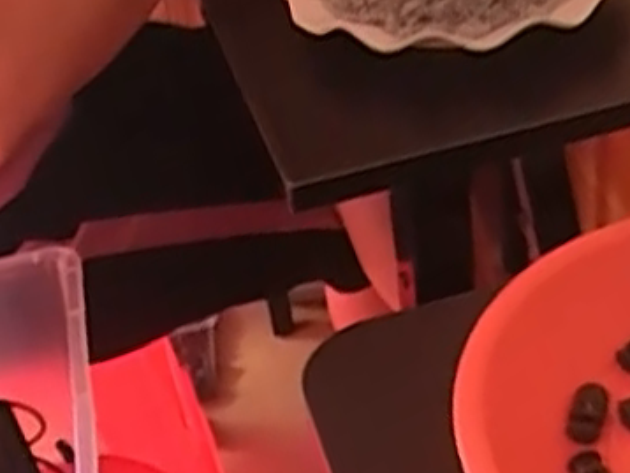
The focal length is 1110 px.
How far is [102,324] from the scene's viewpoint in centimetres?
86.9

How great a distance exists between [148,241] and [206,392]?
716mm

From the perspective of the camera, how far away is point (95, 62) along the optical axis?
620mm

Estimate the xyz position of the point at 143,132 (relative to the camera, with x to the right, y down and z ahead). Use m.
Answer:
(-0.187, -0.113, 1.211)

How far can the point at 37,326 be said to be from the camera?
0.812 m

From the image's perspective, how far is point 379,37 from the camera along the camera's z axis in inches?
20.97

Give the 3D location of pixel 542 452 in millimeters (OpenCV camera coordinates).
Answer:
(69, 66, 336)

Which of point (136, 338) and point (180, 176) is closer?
point (136, 338)

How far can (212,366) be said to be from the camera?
59.81 inches

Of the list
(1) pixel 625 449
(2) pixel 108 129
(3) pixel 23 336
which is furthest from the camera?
(2) pixel 108 129

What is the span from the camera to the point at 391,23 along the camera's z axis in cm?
55.9

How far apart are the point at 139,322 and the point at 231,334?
0.616 m

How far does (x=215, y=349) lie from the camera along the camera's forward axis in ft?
4.956

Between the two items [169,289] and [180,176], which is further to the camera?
[180,176]

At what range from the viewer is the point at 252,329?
1.520 m

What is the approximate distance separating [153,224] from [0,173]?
0.131 meters

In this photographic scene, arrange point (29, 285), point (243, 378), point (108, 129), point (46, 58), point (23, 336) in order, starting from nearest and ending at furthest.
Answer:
point (46, 58)
point (29, 285)
point (23, 336)
point (108, 129)
point (243, 378)

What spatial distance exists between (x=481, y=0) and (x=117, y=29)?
0.670ft

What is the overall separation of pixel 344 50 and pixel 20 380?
462mm

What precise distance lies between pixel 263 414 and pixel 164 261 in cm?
61.0

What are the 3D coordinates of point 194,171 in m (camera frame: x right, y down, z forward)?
(-0.139, -0.075, 1.280)

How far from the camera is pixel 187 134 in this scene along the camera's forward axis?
123.7 centimetres

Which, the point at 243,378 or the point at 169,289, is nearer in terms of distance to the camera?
the point at 169,289
